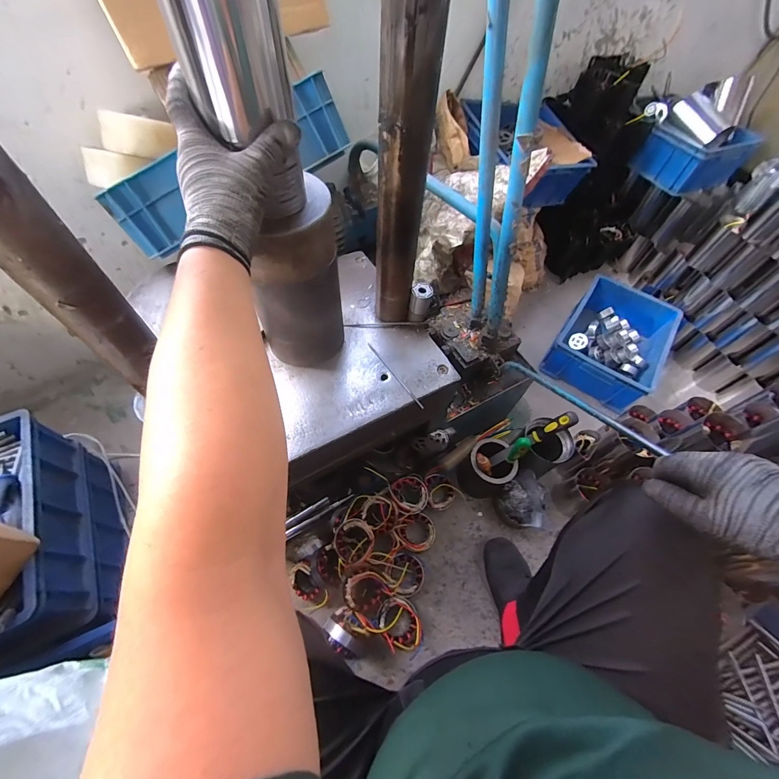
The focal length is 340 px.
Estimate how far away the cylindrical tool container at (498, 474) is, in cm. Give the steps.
Opposite edges: (462, 492), (509, 445)
True size ~ 17.0 cm
Size in pixels = sqrt((509 - 462)**2 + (492 - 445)**2) = 66 px
Distance from the camera = focal length * true size / size in pixels = 340 * 17.0 / 66 = 87.6 cm
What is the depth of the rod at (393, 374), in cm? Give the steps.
Opposite edges: (368, 344), (423, 409)
True size ~ 14.7 cm
Size in pixels = sqrt((423 - 368)**2 + (409 - 344)**2) = 85 px
Distance from the camera = focal length * true size / size in pixels = 340 * 14.7 / 85 = 58.8 cm
